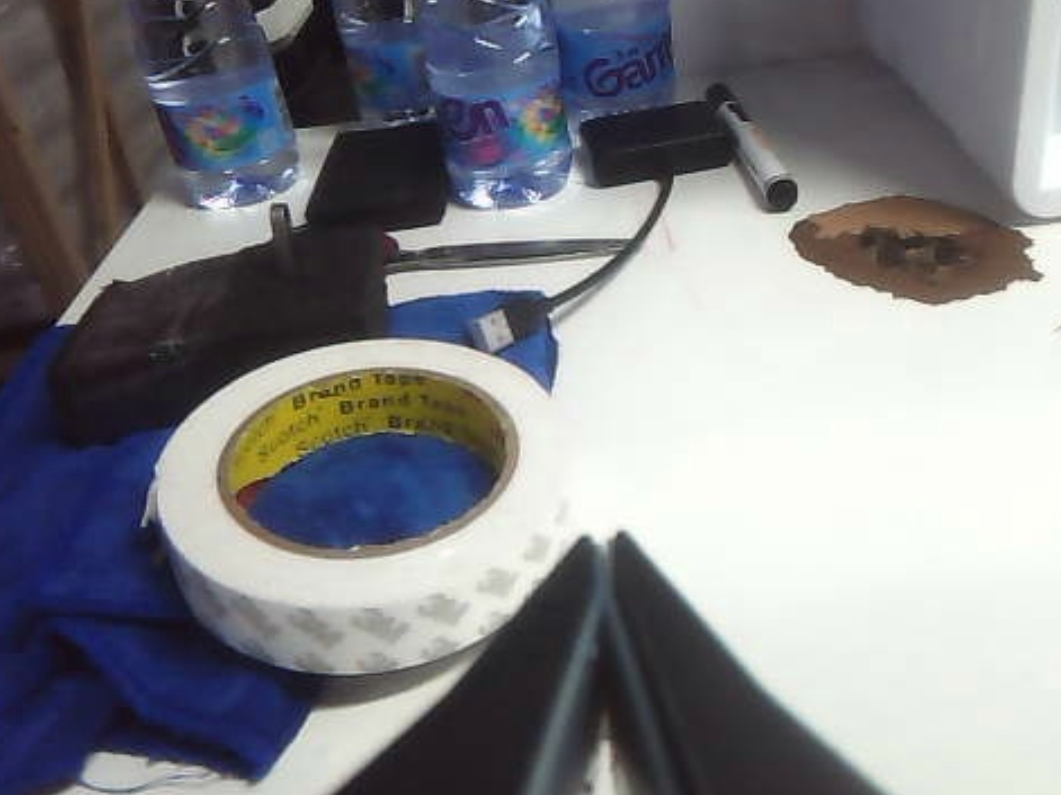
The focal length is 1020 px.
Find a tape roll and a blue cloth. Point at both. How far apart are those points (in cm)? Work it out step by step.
Tape roll: at (393, 604), depth ~ 26.4 cm
Blue cloth: at (32, 642), depth ~ 29.0 cm
Gap across the image ~ 10.8 cm
Depth gap = 29.0 - 26.4 = 2.6 cm
Distance = sqrt(gap across the image**2 + depth gap**2) = sqrt(10.8**2 + 2.6**2) = 11.1 cm
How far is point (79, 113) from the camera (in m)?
1.739
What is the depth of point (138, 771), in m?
0.275
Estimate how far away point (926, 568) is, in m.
0.299
